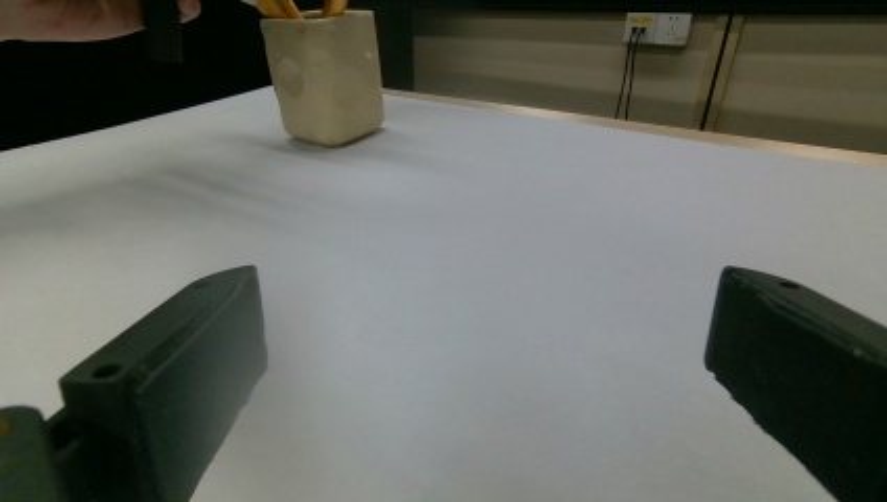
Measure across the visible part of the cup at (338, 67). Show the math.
True span ≈ 9.9 cm
Endpoints: (271, 76), (379, 63)
Span in the image = sqrt((379 - 271)^2 + (76 - 63)^2) = 109 px
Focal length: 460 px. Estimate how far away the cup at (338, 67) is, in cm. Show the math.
Depth = focal length * true span / span in the image = 460 * 9.9 / 109 = 41.8 cm
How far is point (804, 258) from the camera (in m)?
0.237
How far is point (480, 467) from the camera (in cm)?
14.8
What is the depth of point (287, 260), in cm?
26.2
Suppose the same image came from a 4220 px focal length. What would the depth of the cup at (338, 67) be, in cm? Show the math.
Depth = focal length * true span / span in the image = 4220 * 9.9 / 109 = 383.3 cm
